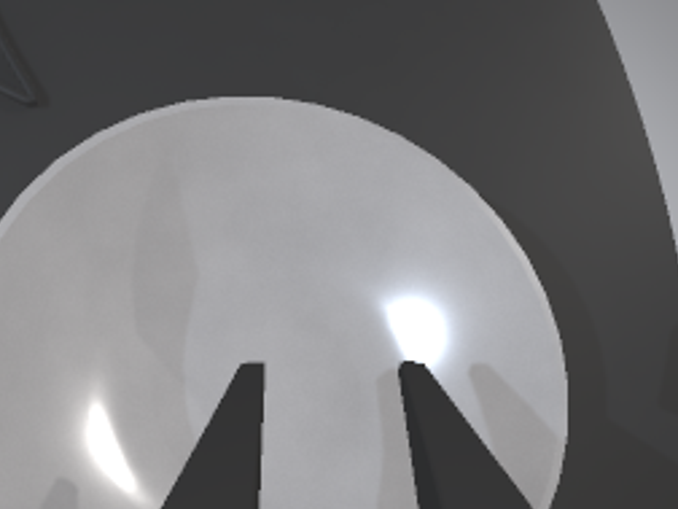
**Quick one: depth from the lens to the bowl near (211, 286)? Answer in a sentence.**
From the lens, the bowl near (211, 286) is about 16.3 cm away.

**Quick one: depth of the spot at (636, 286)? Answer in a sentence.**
From the lens, the spot at (636, 286) is about 22.0 cm away.

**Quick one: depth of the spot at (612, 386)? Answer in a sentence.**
From the lens, the spot at (612, 386) is about 19.3 cm away.

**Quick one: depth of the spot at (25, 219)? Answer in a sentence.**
From the lens, the spot at (25, 219) is about 11.5 cm away.

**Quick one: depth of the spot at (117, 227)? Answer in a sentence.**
From the lens, the spot at (117, 227) is about 14.3 cm away.

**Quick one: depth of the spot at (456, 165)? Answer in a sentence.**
From the lens, the spot at (456, 165) is about 22.1 cm away.

